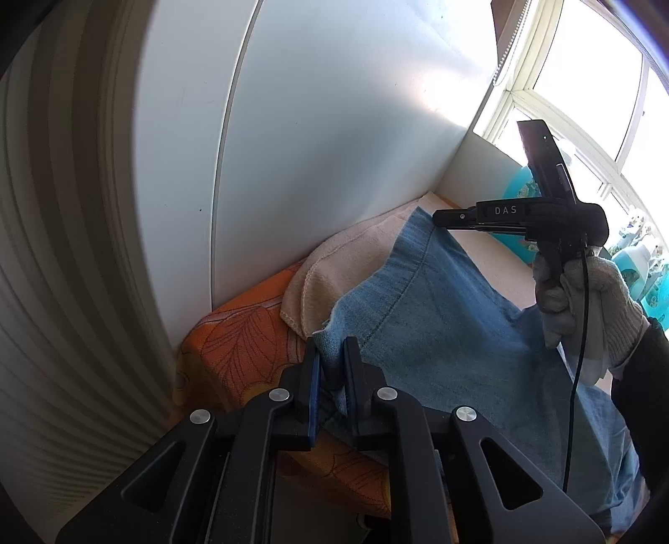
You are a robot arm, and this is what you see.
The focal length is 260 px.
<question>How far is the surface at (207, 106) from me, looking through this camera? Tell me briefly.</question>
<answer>0.066 m or so.</answer>
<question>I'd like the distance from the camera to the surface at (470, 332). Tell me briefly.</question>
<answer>Roughly 0.173 m.</answer>
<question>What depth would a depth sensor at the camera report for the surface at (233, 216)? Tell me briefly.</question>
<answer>It's about 0.121 m away.</answer>
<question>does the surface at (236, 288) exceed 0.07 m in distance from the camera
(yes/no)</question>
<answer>yes</answer>
